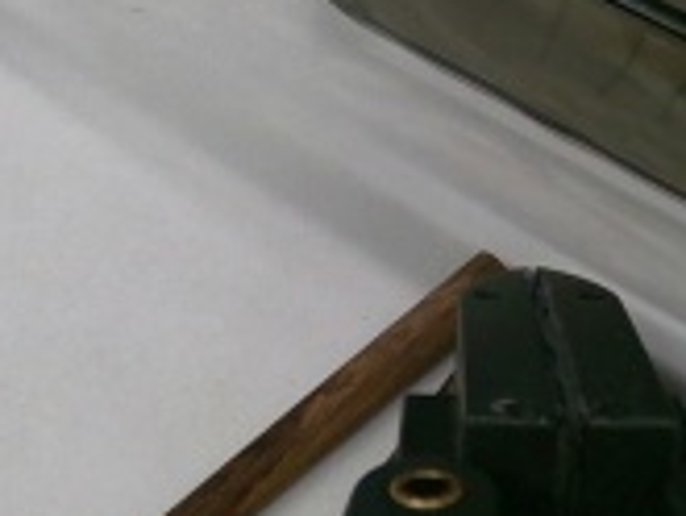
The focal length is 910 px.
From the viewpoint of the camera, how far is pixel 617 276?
116 millimetres

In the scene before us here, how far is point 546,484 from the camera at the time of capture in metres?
0.07

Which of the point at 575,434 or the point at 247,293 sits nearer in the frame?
the point at 575,434

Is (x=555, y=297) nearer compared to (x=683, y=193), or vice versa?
(x=555, y=297)

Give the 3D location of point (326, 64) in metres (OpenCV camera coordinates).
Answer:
(-0.002, -0.029, 0.139)

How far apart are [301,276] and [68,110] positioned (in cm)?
4.7

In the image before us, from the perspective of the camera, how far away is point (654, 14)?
0.10 m

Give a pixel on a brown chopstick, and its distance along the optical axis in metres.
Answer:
(222,497), 0.111 metres

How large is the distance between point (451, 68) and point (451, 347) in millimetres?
43

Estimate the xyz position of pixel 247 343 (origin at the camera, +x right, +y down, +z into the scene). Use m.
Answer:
(-0.012, 0.011, 0.120)

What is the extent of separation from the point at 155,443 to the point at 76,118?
5.4 cm

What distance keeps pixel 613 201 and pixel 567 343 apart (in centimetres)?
4.7

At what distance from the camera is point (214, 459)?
114mm

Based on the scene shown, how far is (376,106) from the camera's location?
13.4 cm

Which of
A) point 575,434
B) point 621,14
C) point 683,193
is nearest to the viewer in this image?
point 575,434

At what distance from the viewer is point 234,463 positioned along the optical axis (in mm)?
113

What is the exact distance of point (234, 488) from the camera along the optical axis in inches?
4.40

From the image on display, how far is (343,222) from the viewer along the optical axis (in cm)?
12.6
